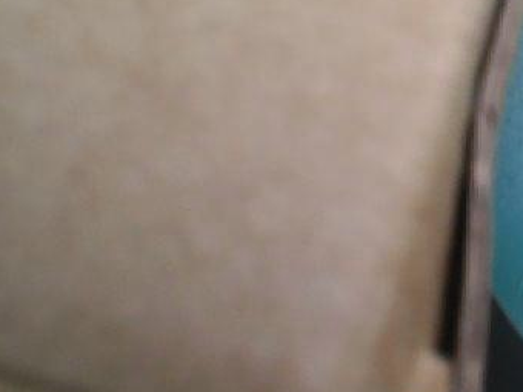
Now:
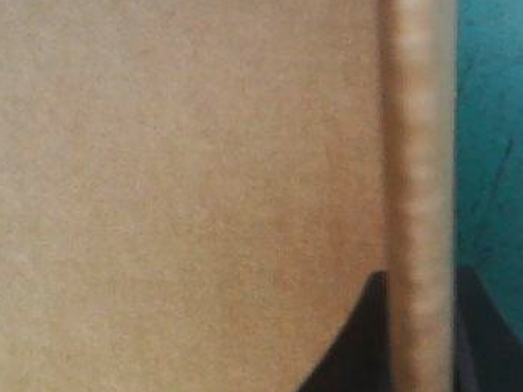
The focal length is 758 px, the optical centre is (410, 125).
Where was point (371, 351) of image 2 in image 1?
on the gripper
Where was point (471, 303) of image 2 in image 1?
on the gripper
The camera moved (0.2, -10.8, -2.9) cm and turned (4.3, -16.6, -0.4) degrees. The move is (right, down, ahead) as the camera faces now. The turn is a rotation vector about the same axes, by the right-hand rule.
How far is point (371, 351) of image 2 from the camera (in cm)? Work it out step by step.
Match in image 1: it moves with the camera, so can't triangulate
Estimated depth ≈ 9.2 cm
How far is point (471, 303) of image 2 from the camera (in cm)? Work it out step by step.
Match in image 1: it moves with the camera, so can't triangulate
Estimated depth ≈ 10.5 cm
